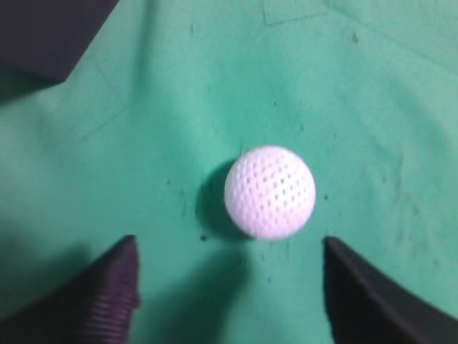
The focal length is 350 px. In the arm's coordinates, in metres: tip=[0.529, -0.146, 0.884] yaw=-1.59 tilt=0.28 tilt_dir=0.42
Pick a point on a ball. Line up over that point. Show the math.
Ball: at (270, 190)
Where the gripper would land: (234, 206)
Offset right in the image ~ 0.015 m
Offset up in the image ~ 0.009 m
Image right, in the arm's axes = (cos(yaw), sin(yaw)) = (cos(-1.59), sin(-1.59)) = (-0.019, -1.000)
Image up, in the arm's axes = (-sin(yaw), cos(yaw)) = (1.000, -0.019)
Move = offset right * image right + offset up * image up = 0.015 * (-0.019, -1.000) + 0.009 * (1.000, -0.019) = (0.009, -0.015) m
Goal = tip + move = (0.529, -0.146) + (0.009, -0.015) = (0.538, -0.161) m
Length of the move = sqrt(0.009**2 + (-0.015)**2) = 0.017 m
Lined up before moving (within 0.02 m)? 0.017 < 0.02, so yes
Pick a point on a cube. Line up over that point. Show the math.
Cube: at (50, 32)
Where the gripper would land: (234, 206)
Offset right in the image ~ -0.074 m
Offset up in the image ~ 0.072 m
Image right, in the arm's axes = (cos(yaw), sin(yaw)) = (cos(-1.59), sin(-1.59)) = (-0.019, -1.000)
Image up, in the arm's axes = (-sin(yaw), cos(yaw)) = (1.000, -0.019)
Move = offset right * image right + offset up * image up = -0.074 * (-0.019, -1.000) + 0.072 * (1.000, -0.019) = (0.073, 0.073) m
Goal = tip + move = (0.529, -0.146) + (0.073, 0.073) = (0.602, -0.073) m
Length of the move = sqrt(0.073**2 + 0.073**2) = 0.103 m
Lined up before moving (within 0.02 m)? 0.103 >= 0.02, so no
